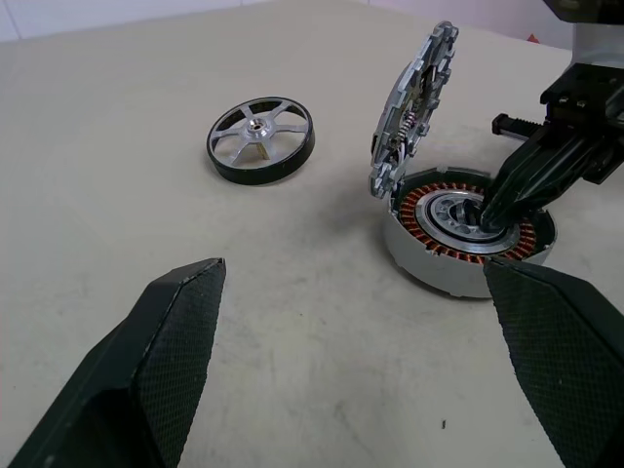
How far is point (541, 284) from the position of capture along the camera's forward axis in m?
0.077

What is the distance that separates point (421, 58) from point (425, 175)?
8.7cm

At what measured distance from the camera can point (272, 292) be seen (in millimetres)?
197

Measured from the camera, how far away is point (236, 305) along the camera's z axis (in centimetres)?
19.3

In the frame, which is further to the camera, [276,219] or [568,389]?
[276,219]

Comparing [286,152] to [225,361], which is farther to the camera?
[286,152]

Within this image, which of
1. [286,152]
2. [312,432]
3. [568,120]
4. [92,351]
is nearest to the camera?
[92,351]

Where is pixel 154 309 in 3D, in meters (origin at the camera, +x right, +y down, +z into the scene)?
(-0.028, 0.013, 0.068)

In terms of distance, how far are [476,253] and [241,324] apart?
120mm

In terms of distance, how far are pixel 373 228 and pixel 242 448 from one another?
0.139 meters

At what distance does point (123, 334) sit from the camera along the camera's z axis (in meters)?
0.063

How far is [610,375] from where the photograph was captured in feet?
0.193

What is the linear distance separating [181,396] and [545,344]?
0.072 m

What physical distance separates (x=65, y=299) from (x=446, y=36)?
0.214 m

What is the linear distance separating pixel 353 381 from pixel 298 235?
94 millimetres

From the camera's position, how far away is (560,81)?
20.3 centimetres

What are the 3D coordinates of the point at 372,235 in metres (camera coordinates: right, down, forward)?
(0.037, -0.001, 0.229)

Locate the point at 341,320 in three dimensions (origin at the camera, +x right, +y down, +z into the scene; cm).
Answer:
(1.5, 4.0, 18.5)

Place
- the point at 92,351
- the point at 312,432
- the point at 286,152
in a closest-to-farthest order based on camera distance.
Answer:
the point at 92,351 < the point at 312,432 < the point at 286,152

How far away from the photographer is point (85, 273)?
0.667 ft

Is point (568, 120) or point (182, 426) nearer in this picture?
point (182, 426)

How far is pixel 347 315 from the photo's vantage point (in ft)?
0.615

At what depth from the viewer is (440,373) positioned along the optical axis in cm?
16.5
